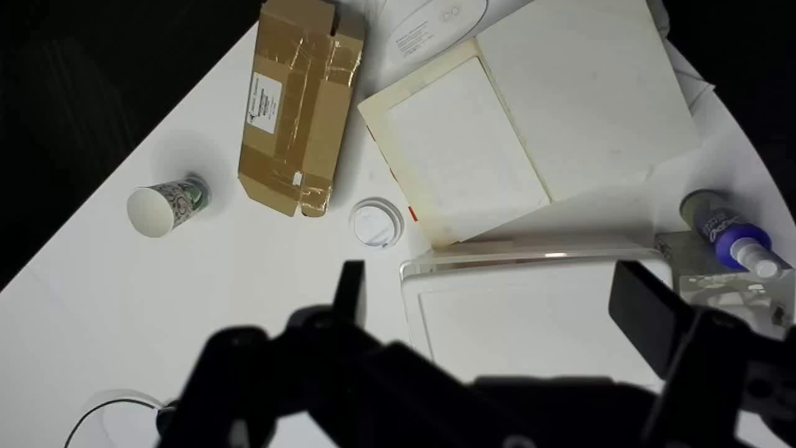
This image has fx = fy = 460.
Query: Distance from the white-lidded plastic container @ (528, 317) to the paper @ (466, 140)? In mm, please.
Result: ~246 mm
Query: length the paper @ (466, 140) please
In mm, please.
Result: ~212 mm
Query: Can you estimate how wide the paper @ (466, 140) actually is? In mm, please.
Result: ~147 mm
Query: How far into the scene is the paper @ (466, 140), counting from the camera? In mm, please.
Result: ~608 mm
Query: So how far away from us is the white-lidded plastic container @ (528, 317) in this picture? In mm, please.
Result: ~590 mm
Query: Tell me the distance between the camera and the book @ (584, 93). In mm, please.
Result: ~553 mm
